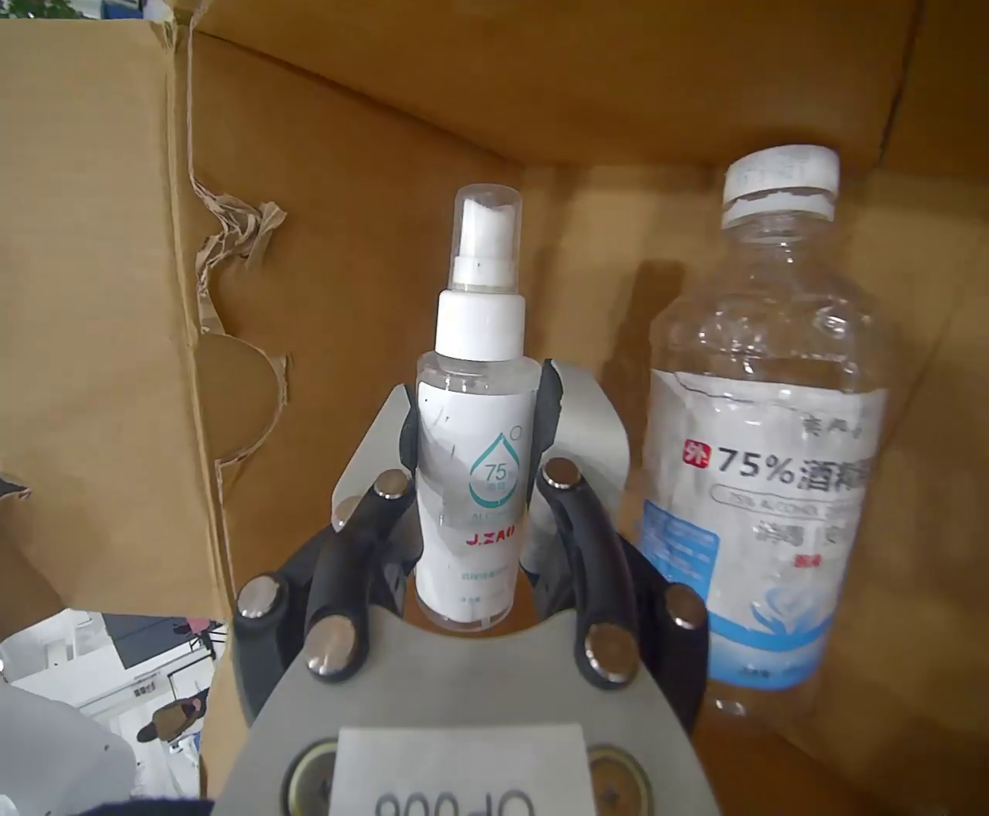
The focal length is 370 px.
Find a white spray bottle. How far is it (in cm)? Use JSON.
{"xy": [475, 386], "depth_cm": 10.2}
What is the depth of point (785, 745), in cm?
14.1
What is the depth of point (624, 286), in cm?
16.1
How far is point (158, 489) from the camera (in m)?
0.137
